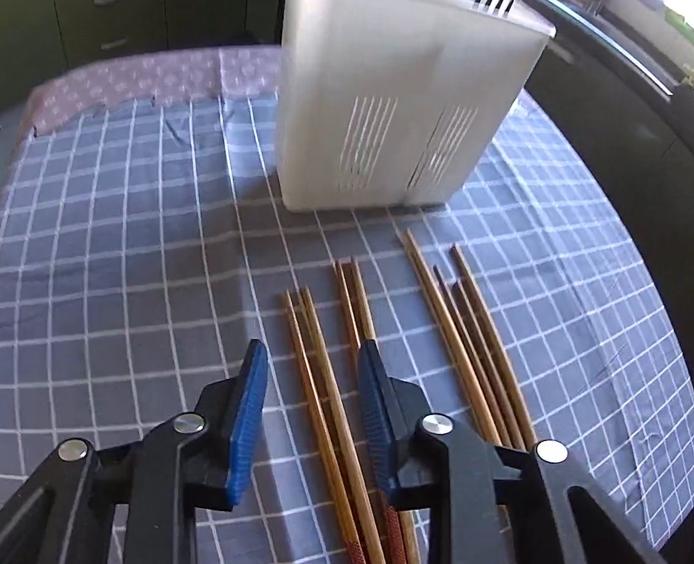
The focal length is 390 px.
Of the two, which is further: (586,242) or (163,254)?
(586,242)

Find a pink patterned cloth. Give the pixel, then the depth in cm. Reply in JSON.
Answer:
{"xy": [165, 81], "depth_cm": 30.7}

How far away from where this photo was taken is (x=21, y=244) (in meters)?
0.197

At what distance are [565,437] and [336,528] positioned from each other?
0.163 meters

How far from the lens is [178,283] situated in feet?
0.703

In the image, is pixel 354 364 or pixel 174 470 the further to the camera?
pixel 354 364

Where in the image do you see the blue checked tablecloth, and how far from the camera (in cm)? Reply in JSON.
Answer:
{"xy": [115, 249], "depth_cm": 21.4}

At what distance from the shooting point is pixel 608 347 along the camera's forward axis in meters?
0.264

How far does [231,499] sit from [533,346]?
23.9 centimetres

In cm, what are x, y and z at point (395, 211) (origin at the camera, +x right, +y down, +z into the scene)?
(3.6, -5.1, 27.9)

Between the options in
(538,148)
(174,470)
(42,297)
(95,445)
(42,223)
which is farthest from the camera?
(538,148)

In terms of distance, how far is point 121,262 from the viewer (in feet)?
0.692

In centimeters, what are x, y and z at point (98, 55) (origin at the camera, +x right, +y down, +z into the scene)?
(-104.9, -96.5, 117.5)

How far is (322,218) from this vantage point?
261mm

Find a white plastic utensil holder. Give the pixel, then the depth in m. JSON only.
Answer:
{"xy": [395, 81], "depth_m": 0.183}

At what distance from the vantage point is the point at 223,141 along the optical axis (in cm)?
27.8

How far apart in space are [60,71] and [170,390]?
171.3cm

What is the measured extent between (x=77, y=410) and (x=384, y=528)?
0.580 ft

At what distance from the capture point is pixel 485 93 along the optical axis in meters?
0.203

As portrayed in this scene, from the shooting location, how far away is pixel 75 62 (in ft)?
3.667
